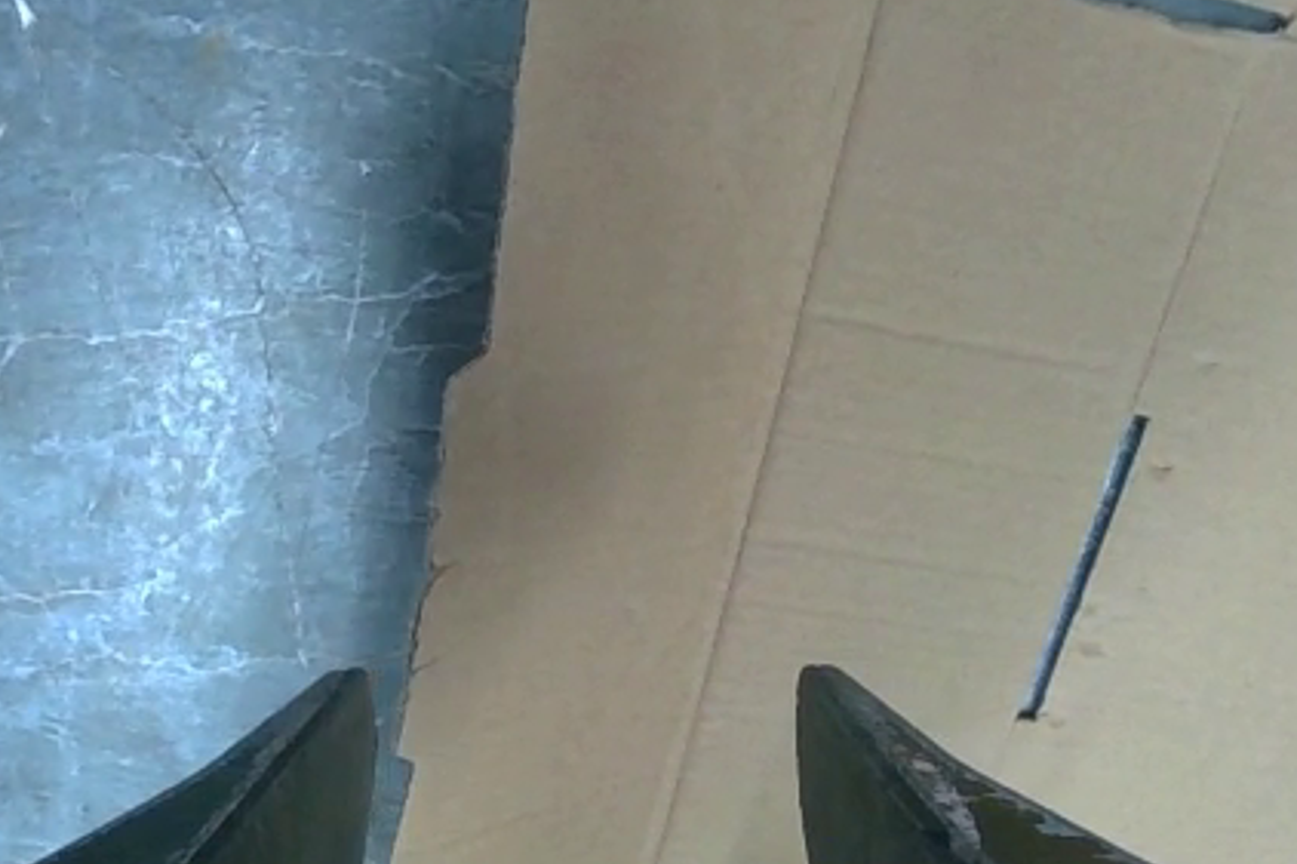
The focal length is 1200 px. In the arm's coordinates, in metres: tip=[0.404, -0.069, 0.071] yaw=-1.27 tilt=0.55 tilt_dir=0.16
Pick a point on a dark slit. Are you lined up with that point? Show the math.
Dark slit: at (1083, 576)
Spot straight below the gripper: (542, 546)
Gap right in the picture ~ 0.096 m
Gap up in the picture ~ -0.009 m
Picture right, in the arm's axes = (cos(yaw), sin(yaw)) = (cos(-1.27), sin(-1.27)) = (0.296, -0.955)
Picture up, in the arm's axes = (-sin(yaw), cos(yaw)) = (0.955, 0.296)
Move = gap right * picture right + gap up * picture up = 0.096 * (0.296, -0.955) + (-0.009) * (0.955, 0.296) = (0.020, -0.094) m
Goal = tip + move = (0.404, -0.069) + (0.020, -0.094) = (0.424, -0.163) m
Distance to move = sqrt(0.020**2 + (-0.094)**2) = 0.096 m
Lined up (within 0.02 m)? 0.096 >= 0.02, so no
